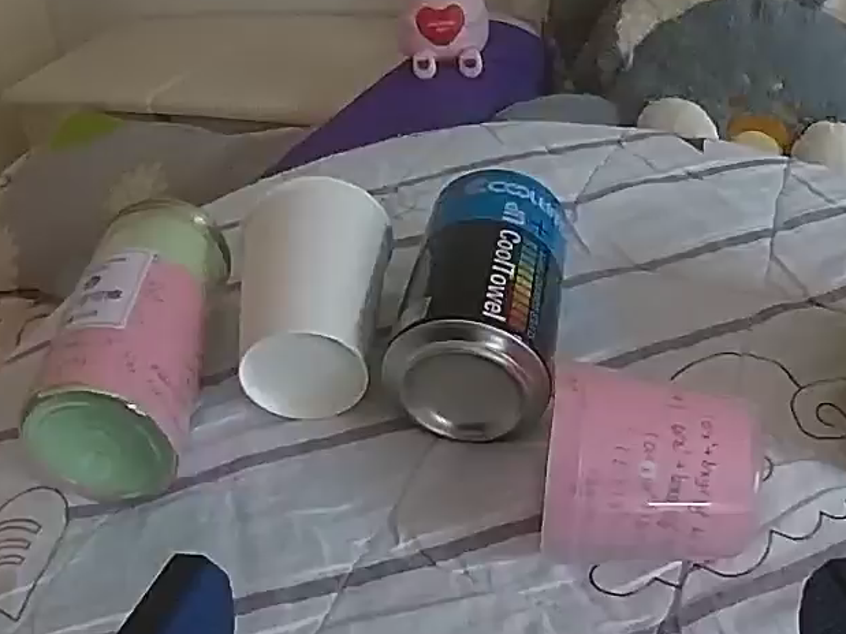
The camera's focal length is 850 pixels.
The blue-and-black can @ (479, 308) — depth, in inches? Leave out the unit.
11.9
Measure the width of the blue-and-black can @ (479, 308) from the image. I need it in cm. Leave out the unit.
6.0
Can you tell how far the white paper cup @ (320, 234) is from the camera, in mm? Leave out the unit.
342
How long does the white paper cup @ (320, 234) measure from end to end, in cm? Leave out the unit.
10.5
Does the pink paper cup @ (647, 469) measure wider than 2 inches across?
Yes.
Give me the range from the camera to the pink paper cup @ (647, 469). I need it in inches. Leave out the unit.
9.8
